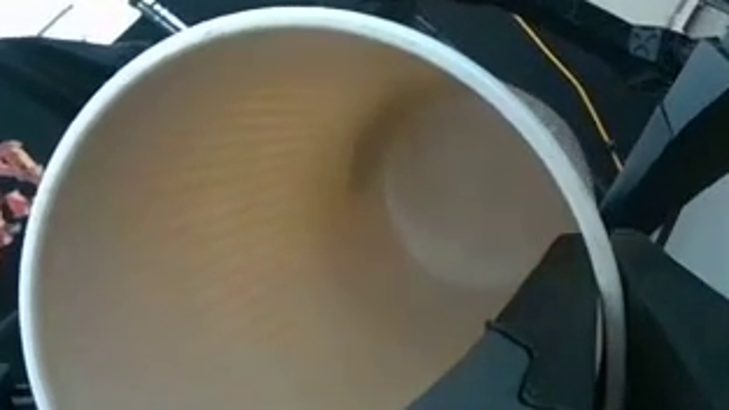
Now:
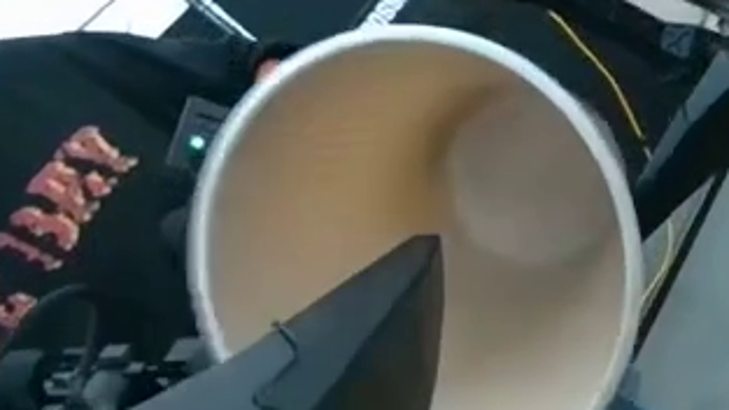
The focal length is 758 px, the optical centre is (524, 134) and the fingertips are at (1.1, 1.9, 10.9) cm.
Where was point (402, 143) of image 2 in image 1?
[307, 155]
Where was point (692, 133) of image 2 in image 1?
[683, 138]
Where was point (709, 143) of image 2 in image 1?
[705, 149]
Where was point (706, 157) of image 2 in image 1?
[701, 166]
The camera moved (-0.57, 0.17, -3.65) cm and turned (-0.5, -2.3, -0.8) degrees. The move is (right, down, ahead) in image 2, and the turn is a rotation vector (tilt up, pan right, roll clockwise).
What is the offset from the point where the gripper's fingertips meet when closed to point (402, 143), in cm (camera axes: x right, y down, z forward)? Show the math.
Match in image 1: (307, 155)
Lens distortion: small
Corrected for the turn = (307, 155) rotated by (0.5, 2.3, 0.8) degrees = (339, 145)
Disparity in x = 339 - 402 = -63 px
Pixels from centre = 339 - 524 = -185 px
Depth = (focal length × move right - pixels from centre × move ahead) / disparity = (758 × (-0.57) - (-185) × (-3.65)) / (-63) = (-432.06 - 675.25) / (-63) = -1107.31 / (-63) = 17.6 cm
Right of the camera = (x - centre x) × depth / focal length = (402 - 524) × 17.6 / 758 = -2.8 cm
Down from the camera = (y - centre y) × depth / focal length = (143 - 134) × 17.6 / 758 = 0.2 cm
Offset = (right, down, depth) - fingertips = (-2.8, 0.2, 17.6) - (1.1, 1.9, 10.9) = (-3.9, -1.7, 6.7) cm
Between the fingers? no
